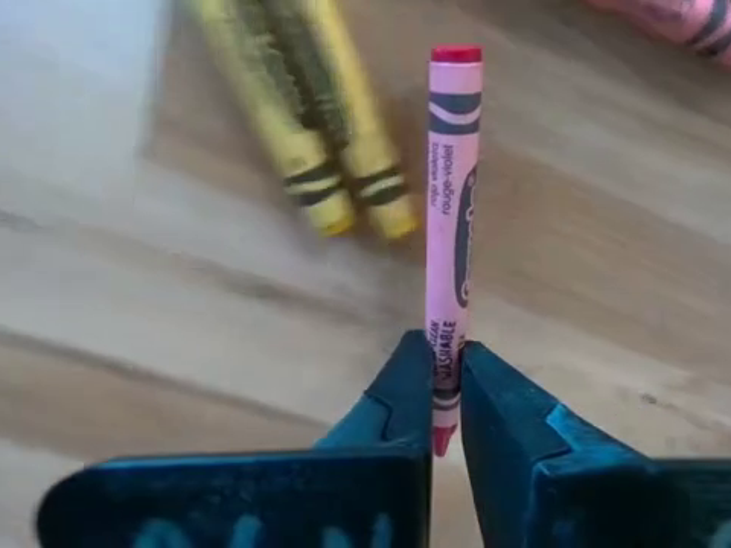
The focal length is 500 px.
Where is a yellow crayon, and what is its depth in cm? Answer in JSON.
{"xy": [253, 63], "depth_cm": 9.1}
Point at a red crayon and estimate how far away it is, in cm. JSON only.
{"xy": [716, 28], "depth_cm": 8.2}
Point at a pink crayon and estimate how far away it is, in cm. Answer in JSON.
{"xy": [456, 60], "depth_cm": 7.6}
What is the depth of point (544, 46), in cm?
9.0
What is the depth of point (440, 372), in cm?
9.7
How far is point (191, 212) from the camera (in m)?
0.106
